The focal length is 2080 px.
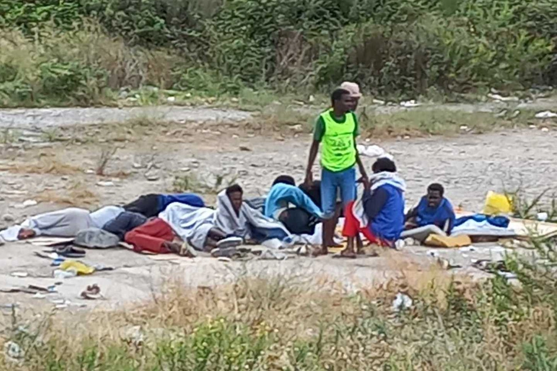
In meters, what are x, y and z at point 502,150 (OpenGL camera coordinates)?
(2.78, 0.43, -25.81)

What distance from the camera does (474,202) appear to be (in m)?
19.6

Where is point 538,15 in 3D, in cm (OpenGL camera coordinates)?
(476, 312, -3825)

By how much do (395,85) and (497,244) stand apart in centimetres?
1922

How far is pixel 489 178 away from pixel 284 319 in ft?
41.6

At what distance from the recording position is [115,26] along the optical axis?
1478 inches

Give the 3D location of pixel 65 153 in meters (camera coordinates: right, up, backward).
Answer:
(-2.37, 0.36, -23.21)

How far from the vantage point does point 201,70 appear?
3581 cm

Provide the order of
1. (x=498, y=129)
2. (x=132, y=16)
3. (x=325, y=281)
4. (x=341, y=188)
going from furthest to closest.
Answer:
(x=132, y=16) > (x=498, y=129) > (x=341, y=188) > (x=325, y=281)

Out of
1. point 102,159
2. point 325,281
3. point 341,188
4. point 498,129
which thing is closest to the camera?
point 325,281

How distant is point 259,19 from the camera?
37524mm

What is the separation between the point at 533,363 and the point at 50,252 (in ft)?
22.3

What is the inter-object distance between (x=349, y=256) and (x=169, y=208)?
190cm

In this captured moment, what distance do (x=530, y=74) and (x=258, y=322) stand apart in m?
28.1

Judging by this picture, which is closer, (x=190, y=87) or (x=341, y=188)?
(x=341, y=188)

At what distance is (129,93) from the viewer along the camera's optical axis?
106 ft

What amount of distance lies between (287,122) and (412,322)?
18.3m

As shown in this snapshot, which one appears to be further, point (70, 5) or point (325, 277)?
point (70, 5)

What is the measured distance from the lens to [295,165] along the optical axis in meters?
23.2

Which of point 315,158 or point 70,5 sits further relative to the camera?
point 70,5

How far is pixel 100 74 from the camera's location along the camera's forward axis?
32.2 meters

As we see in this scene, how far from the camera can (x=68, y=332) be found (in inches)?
353

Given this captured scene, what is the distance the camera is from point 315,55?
36.1 meters
